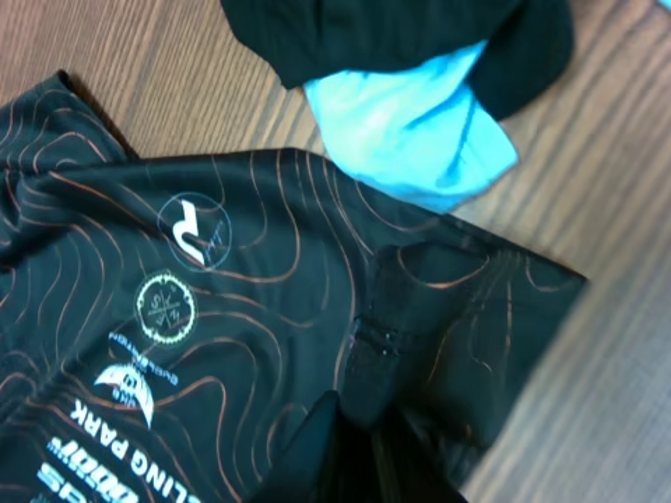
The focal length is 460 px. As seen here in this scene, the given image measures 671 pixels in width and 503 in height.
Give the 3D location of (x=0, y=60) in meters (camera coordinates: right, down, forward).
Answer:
(-0.219, -0.125, 0.304)

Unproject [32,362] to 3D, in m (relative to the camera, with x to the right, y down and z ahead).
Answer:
(-0.200, 0.074, 0.307)

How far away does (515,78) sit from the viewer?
0.18 meters

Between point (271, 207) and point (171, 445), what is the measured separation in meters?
0.16

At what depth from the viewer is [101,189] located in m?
0.26

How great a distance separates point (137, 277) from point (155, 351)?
0.04 metres

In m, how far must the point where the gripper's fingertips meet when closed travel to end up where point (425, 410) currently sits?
0.13

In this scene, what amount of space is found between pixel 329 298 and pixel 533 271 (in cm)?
9.9

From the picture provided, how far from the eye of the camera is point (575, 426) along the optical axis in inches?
7.80

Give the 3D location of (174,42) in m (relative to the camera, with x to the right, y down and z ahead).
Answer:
(-0.091, -0.118, 0.259)

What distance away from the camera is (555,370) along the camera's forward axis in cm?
20.0

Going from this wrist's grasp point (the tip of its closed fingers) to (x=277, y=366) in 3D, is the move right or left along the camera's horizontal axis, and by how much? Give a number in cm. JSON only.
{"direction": "left", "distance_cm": 3.5}

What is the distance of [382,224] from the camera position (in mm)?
221

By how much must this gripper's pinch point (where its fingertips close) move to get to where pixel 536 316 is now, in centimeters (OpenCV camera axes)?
(8.6, -0.5, 10.4)

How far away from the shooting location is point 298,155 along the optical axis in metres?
0.23

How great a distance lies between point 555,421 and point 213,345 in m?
0.18

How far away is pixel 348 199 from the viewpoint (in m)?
0.23

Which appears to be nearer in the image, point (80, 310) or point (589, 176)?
point (589, 176)

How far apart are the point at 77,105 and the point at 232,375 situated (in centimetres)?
18.2

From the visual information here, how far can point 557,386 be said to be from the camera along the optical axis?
0.656ft

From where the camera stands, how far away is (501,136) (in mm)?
193

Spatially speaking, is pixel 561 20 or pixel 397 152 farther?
pixel 397 152

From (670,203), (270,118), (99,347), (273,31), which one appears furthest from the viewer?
(99,347)

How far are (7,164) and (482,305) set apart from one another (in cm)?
29.1

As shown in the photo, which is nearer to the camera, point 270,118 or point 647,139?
point 647,139

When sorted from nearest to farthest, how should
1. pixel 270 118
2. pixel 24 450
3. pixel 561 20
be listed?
pixel 561 20
pixel 270 118
pixel 24 450

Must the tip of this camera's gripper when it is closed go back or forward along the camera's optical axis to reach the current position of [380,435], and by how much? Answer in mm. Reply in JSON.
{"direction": "back", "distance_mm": 23}
